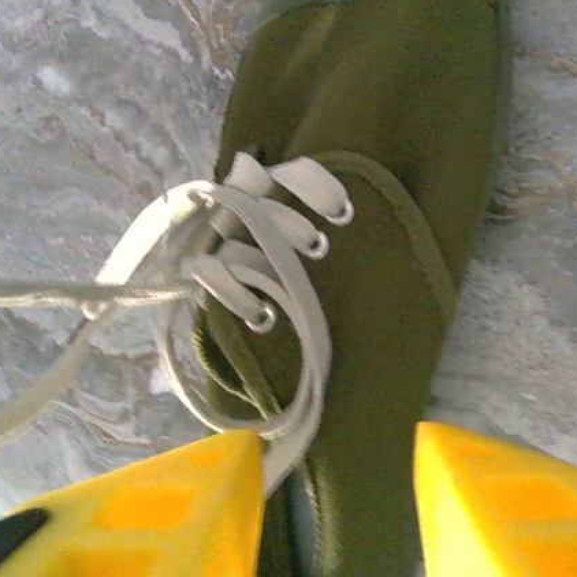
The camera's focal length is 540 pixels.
Q: Compute the depth of the small olive-green shoe in camera coordinates. Report lengths in cm. Leave out the unit.
A: 15.3
Q: For this frame, decide whether the end effector is aligned with the small olive-green shoe to within 3.1 centimetres. Reply YES or NO.
A: NO
